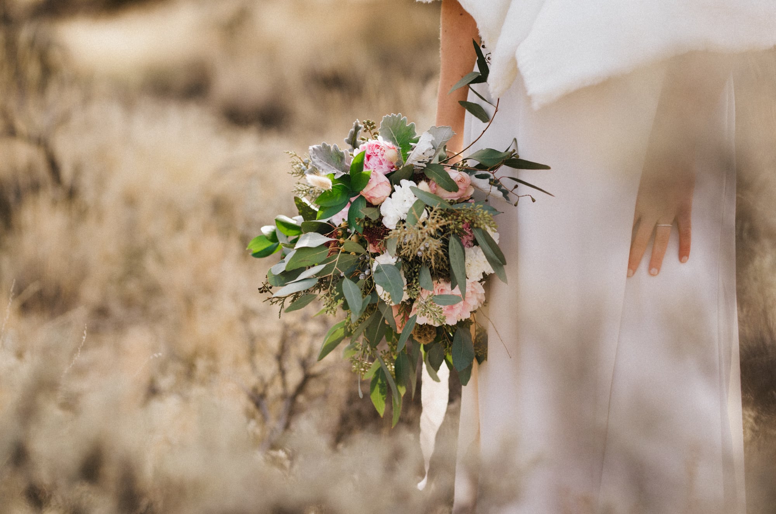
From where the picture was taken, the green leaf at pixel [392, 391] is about 735 mm away.
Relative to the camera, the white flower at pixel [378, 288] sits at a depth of 647 mm.
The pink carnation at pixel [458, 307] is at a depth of 672 mm.
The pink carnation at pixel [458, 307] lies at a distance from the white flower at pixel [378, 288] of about 111 mm.
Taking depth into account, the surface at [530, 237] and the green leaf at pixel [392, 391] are 292 mm apart.
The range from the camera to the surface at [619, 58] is 525 mm.
